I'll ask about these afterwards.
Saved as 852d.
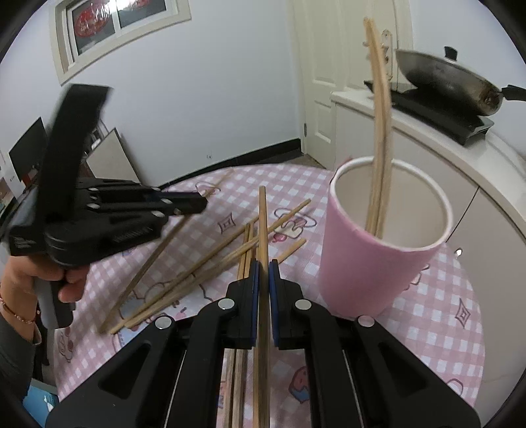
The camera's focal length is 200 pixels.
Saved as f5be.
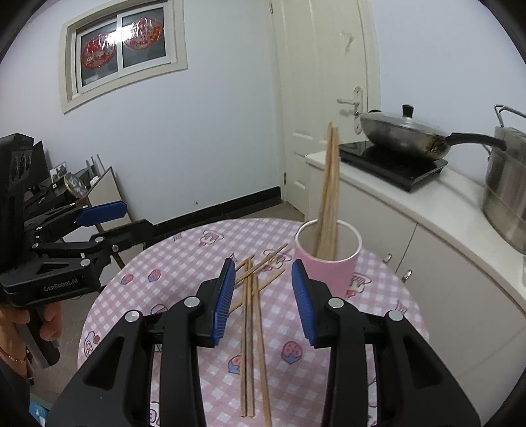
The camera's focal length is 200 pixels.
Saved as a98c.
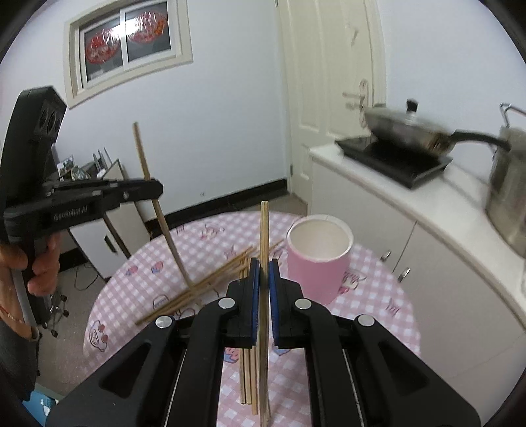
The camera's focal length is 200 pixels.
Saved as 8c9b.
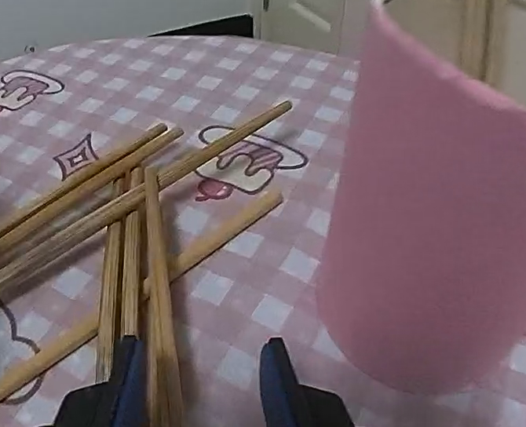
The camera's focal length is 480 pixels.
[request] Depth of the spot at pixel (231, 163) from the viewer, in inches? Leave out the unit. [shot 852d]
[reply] 64.0
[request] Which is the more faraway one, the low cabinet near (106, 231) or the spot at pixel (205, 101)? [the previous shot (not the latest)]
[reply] spot at pixel (205, 101)
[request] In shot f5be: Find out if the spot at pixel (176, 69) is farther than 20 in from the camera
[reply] Yes
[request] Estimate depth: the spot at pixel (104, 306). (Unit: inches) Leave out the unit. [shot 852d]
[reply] 7.1
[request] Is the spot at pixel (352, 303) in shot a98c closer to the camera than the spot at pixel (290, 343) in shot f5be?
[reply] No
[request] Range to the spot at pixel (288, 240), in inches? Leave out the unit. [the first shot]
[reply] 8.7
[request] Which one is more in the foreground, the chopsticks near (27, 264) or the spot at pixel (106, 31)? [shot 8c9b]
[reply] chopsticks near (27, 264)
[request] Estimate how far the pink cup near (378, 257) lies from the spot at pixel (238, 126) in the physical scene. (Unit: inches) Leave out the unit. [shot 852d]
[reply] 61.1
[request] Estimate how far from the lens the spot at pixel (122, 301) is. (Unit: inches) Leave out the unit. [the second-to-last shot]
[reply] 11.4
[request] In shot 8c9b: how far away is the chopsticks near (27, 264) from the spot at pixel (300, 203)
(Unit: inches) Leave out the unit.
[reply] 4.5
